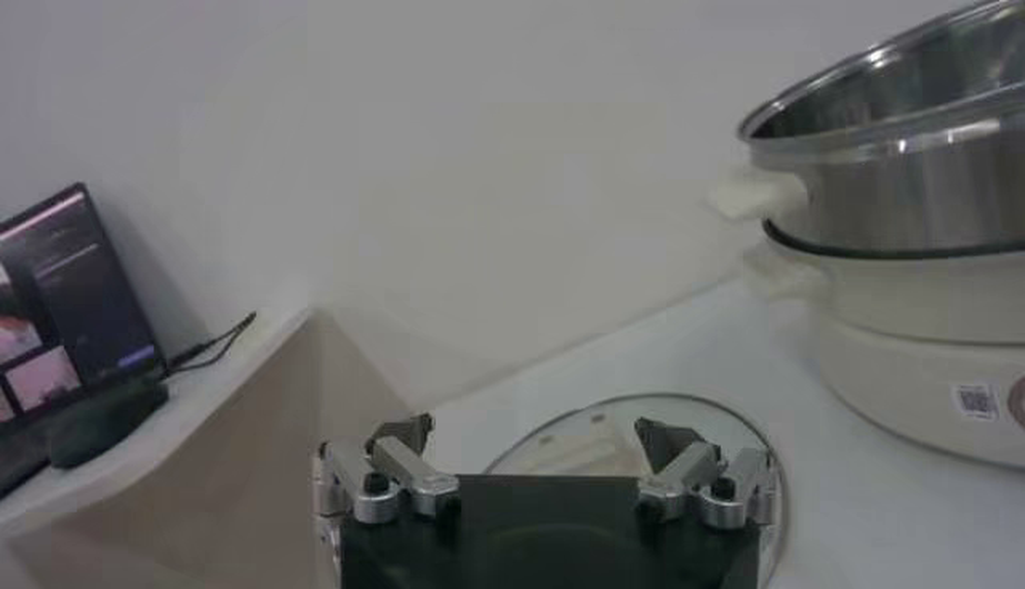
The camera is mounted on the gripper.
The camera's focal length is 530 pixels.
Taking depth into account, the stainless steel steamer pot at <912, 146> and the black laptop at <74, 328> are 84.4 cm apart.
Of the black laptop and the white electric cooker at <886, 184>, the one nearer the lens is the white electric cooker.
